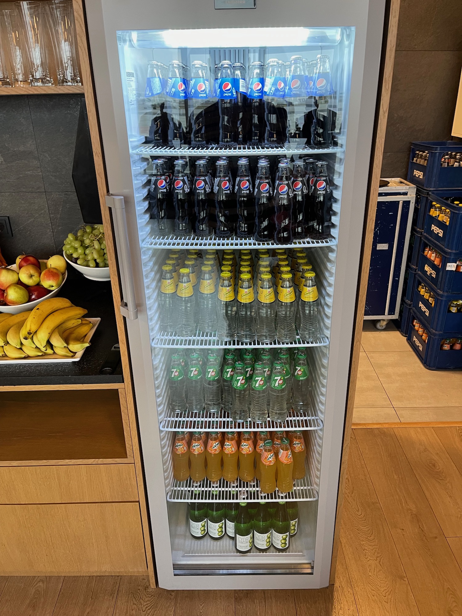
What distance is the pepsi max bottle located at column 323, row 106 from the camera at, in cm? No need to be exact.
Roughly 165 centimetres from the viewpoint.
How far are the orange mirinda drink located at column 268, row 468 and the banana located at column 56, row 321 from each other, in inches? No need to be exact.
Estimated: 30 inches.
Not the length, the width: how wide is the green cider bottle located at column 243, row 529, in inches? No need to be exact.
About 2 inches.
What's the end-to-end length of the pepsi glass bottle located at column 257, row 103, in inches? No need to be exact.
8 inches end to end.
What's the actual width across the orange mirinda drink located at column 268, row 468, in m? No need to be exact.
I'd put it at 0.05 metres.
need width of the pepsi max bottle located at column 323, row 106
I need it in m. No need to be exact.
Around 0.05 metres across.
